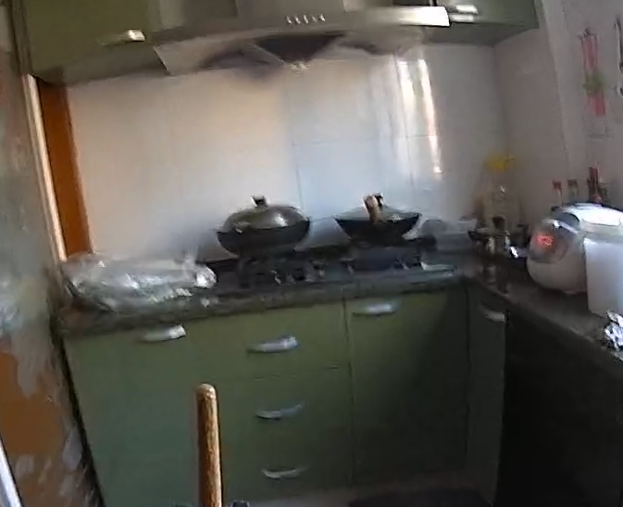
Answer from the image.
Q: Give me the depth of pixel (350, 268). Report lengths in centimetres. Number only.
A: 189.7
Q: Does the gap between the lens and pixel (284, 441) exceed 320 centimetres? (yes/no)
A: no
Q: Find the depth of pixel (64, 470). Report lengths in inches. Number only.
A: 59.3
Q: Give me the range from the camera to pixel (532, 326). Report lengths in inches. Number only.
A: 52.5
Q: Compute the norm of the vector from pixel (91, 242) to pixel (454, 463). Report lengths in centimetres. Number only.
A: 160.0
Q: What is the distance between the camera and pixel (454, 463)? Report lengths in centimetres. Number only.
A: 187.8
